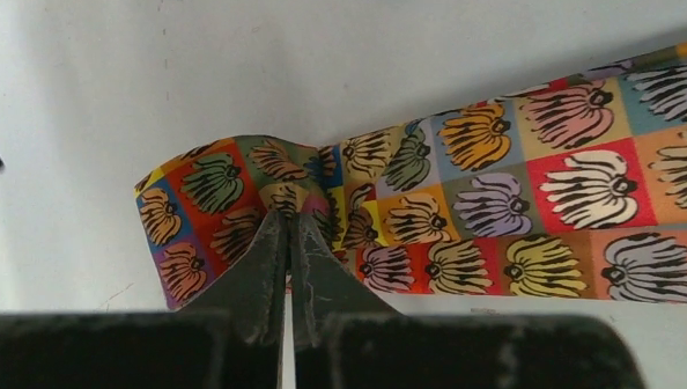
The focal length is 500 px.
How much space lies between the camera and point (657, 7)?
4.71 inches

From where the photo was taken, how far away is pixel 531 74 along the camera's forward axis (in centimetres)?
13.6

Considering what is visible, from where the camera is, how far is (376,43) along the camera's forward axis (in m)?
0.161

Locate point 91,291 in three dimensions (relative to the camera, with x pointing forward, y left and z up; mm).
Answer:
(261, 137, -53)

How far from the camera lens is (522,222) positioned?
0.418ft

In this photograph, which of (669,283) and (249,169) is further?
(249,169)

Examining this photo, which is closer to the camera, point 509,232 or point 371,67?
point 509,232

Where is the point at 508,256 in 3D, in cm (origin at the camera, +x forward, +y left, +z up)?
(13.5, -4.3, -1.6)

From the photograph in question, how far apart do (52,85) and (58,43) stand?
26 millimetres

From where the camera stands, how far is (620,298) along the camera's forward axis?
122 mm

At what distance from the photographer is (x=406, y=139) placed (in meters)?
0.146

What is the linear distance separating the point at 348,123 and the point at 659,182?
8.9 cm

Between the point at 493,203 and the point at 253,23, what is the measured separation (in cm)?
11.8

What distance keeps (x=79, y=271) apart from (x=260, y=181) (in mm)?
177

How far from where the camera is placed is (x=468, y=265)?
14.1 cm

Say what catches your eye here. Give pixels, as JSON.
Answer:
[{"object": "tie", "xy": [556, 196]}]

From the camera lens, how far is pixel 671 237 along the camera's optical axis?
4.53 inches

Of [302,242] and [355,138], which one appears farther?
[355,138]
